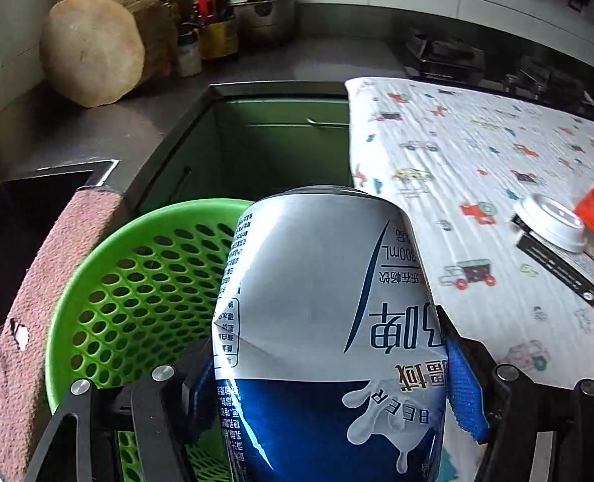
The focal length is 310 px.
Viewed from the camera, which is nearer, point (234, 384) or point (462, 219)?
point (234, 384)

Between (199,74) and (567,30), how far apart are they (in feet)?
4.535

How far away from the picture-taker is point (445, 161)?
1.118 ft

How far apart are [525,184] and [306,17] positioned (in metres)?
0.929

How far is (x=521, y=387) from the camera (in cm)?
5.8

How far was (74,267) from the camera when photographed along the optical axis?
0.275m

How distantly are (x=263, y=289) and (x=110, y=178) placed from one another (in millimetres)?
403

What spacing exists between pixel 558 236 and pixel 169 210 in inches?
14.65

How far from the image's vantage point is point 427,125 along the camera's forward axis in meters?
0.405

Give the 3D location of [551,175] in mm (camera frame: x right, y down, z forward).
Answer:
(356, -92, 323)

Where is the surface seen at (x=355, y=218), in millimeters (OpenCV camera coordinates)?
(18, -7, 92)

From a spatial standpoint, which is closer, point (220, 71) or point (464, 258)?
point (464, 258)

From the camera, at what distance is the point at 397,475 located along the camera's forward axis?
6.0cm

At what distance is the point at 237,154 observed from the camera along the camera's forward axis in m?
0.724

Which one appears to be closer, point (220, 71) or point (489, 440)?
point (489, 440)

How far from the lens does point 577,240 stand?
207 millimetres

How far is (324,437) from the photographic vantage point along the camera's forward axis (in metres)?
0.067
